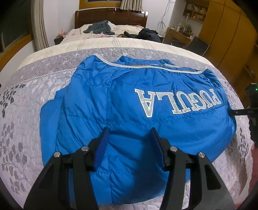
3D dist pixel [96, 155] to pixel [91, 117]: 61 mm
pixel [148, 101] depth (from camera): 151 mm
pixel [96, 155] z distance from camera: 69 mm
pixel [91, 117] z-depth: 120 mm
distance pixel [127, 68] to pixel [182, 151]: 190 mm
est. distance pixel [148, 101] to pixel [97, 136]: 90 mm
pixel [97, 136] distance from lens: 108 mm
